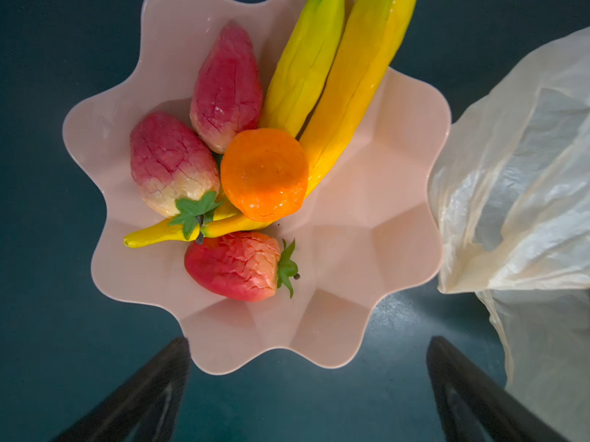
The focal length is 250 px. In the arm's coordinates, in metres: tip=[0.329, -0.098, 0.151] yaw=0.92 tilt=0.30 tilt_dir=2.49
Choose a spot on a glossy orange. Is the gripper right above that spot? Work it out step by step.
Glossy orange: pixel (264, 174)
Going straight down, the gripper lands at: (305, 247)
Error right in the picture: about -0.025 m
Error up in the picture: about 0.064 m
Picture right, in the arm's axes = (cos(yaw), sin(yaw)) = (cos(0.92), sin(0.92)) = (0.606, 0.796)
Picture up, in the arm's axes = (-sin(yaw), cos(yaw)) = (-0.796, 0.606)
Move = error right * picture right + error up * picture up = -0.025 * (0.606, 0.796) + 0.064 * (-0.796, 0.606) = (-0.066, 0.019) m
Goal = tip + move = (0.329, -0.098) + (-0.066, 0.019) = (0.263, -0.079) m
Length of the move = sqrt((-0.066)^2 + 0.019^2) = 0.069 m
Lined up (within 0.02 m)? 0.069 >= 0.02, so no
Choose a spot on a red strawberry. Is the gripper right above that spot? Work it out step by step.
Red strawberry: pixel (235, 270)
Going straight down, the gripper lands at: (305, 247)
Error right in the picture: about -0.051 m
Error up in the picture: about 0.000 m
Picture right, in the arm's axes = (cos(yaw), sin(yaw)) = (cos(0.92), sin(0.92)) = (0.606, 0.796)
Picture up, in the arm's axes = (-sin(yaw), cos(yaw)) = (-0.796, 0.606)
Move = error right * picture right + error up * picture up = -0.051 * (0.606, 0.796) + 0.000 * (-0.796, 0.606) = (-0.031, -0.041) m
Goal = tip + move = (0.329, -0.098) + (-0.031, -0.041) = (0.298, -0.139) m
Length of the move = sqrt((-0.031)^2 + (-0.041)^2) = 0.051 m
Lined up (within 0.02 m)? 0.051 >= 0.02, so no
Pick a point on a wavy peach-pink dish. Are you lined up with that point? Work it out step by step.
Wavy peach-pink dish: pixel (379, 237)
Going straight down, the gripper lands at: (305, 247)
Error right in the picture: about 0.063 m
Error up in the picture: about 0.015 m
Picture right, in the arm's axes = (cos(yaw), sin(yaw)) = (cos(0.92), sin(0.92)) = (0.606, 0.796)
Picture up, in the arm's axes = (-sin(yaw), cos(yaw)) = (-0.796, 0.606)
Move = error right * picture right + error up * picture up = 0.063 * (0.606, 0.796) + 0.015 * (-0.796, 0.606) = (0.026, 0.059) m
Goal = tip + move = (0.329, -0.098) + (0.026, 0.059) = (0.355, -0.039) m
Length of the move = sqrt(0.026^2 + 0.059^2) = 0.064 m
Lined up (within 0.02 m)? 0.064 >= 0.02, so no
